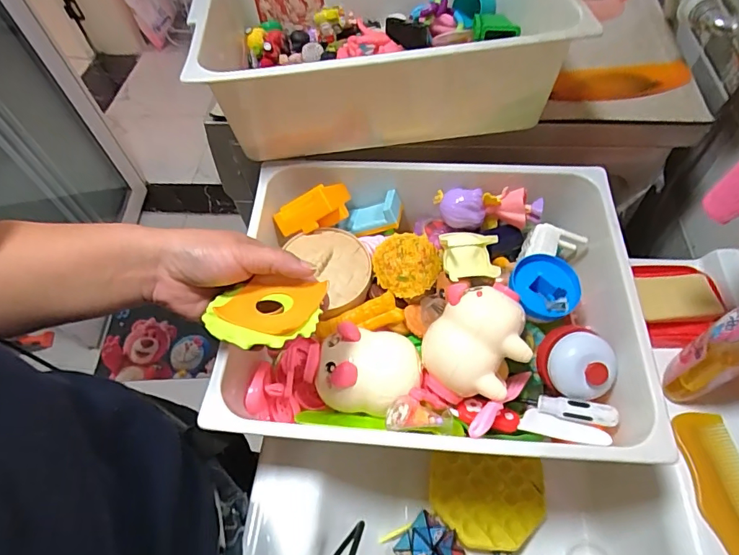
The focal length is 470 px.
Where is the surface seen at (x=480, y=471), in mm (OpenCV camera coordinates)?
(124, 216, 528)

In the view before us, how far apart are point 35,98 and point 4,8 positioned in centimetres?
33.0

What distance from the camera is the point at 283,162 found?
0.505 metres

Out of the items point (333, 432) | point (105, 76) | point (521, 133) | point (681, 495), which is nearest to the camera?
point (333, 432)

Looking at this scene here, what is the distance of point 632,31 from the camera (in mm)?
593

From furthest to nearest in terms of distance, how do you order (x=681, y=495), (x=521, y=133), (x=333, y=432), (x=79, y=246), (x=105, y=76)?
(x=105, y=76)
(x=521, y=133)
(x=681, y=495)
(x=333, y=432)
(x=79, y=246)

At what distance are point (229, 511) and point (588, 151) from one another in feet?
1.667

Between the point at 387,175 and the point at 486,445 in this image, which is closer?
the point at 486,445

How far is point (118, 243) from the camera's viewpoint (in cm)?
32.5

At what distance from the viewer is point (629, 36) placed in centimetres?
59.4

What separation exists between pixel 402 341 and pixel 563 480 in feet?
0.887

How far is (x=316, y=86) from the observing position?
0.411 metres

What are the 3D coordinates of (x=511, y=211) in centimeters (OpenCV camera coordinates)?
(14.6, -6.8, 48.3)

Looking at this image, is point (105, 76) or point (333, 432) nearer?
point (333, 432)

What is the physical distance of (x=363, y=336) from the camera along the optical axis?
42.6 centimetres

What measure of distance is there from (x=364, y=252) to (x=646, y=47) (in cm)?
46.4

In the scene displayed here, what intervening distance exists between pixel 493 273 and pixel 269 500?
0.298m

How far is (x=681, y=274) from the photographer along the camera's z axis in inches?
19.92

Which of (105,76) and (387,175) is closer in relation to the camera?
(387,175)

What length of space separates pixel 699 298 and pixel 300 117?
44.6 cm

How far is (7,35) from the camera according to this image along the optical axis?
143.2cm

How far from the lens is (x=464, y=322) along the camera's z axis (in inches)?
15.41

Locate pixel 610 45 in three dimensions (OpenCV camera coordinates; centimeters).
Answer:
(31.2, -30.1, 60.0)
